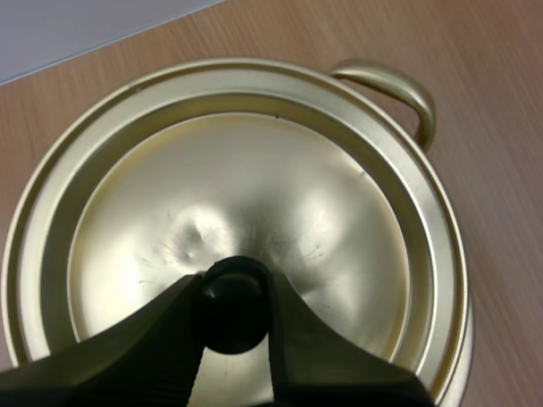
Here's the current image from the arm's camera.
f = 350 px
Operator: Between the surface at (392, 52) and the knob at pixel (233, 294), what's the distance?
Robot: 0.192 metres.
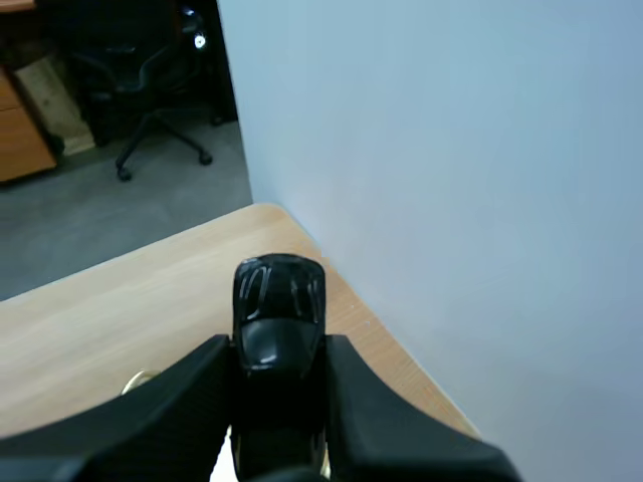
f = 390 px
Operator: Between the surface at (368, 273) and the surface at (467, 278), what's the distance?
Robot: 0.166 metres.
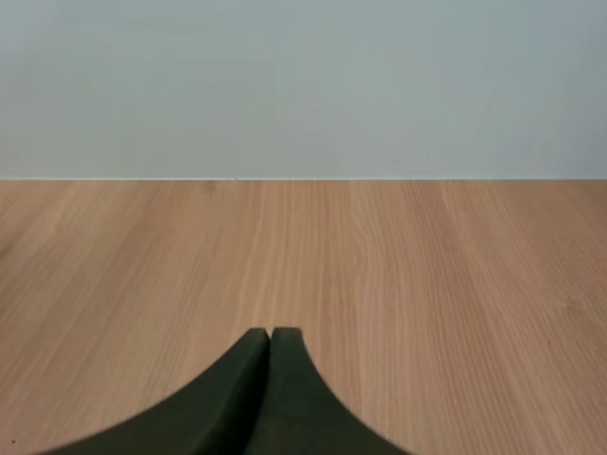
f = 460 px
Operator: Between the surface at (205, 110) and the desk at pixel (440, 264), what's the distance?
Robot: 0.235 metres.
